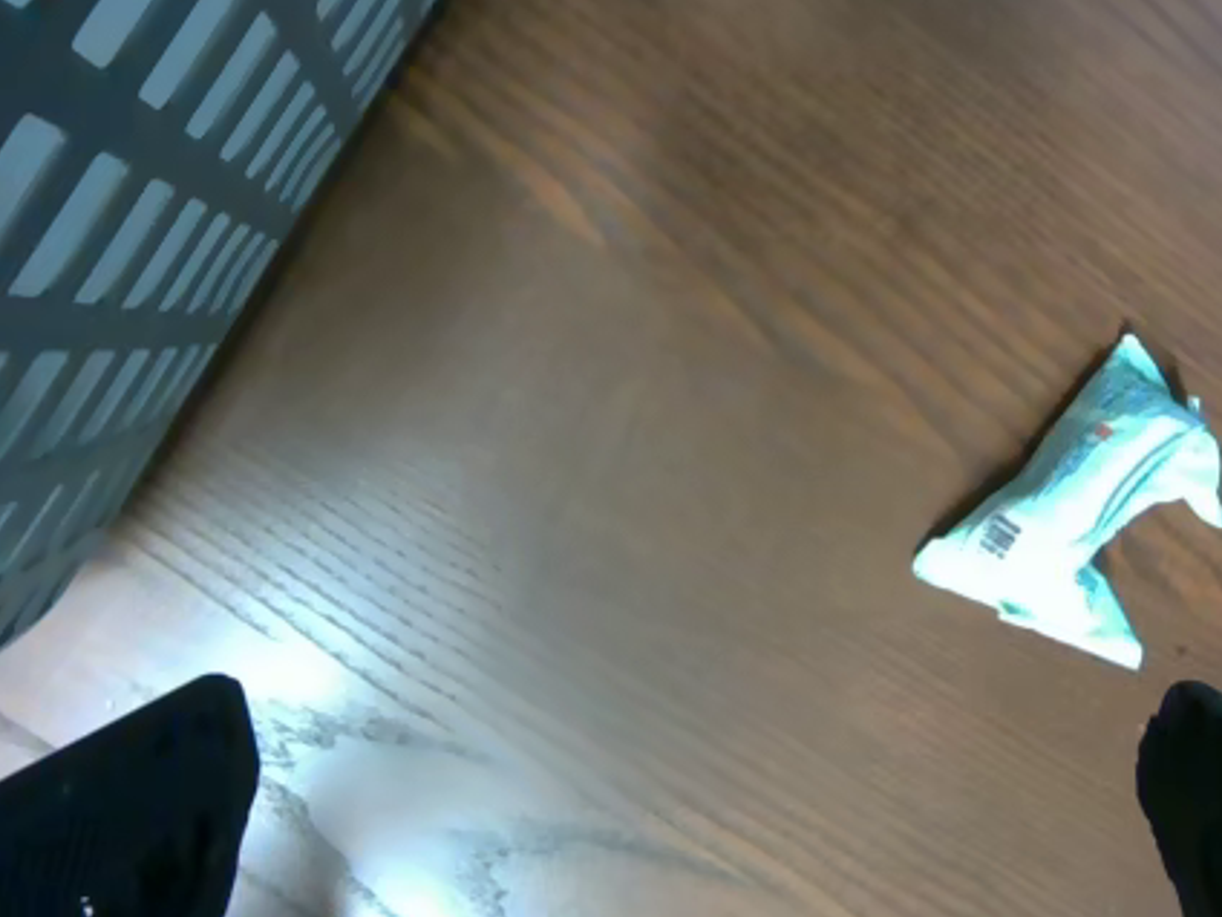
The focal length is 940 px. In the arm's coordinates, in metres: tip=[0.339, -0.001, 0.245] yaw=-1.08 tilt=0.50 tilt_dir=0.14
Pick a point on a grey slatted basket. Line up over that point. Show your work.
Grey slatted basket: pixel (30, 226)
Going straight down, the gripper lands at: (559, 498)
Error right in the picture: about -0.091 m
Error up in the picture: about 0.060 m
Picture right, in the arm's axes = (cos(yaw), sin(yaw)) = (cos(-1.08), sin(-1.08)) = (0.471, -0.882)
Picture up, in the arm's axes = (-sin(yaw), cos(yaw)) = (0.882, 0.471)
Move = error right * picture right + error up * picture up = -0.091 * (0.471, -0.882) + 0.060 * (0.882, 0.471) = (0.010, 0.109) m
New position = tip + move = (0.339, -0.001) + (0.010, 0.109) = (0.349, 0.108) m
Distance to move = sqrt(0.010^2 + 0.109^2) = 0.109 m
Lined up already (within 0.02 m)? 0.109 >= 0.02, so no
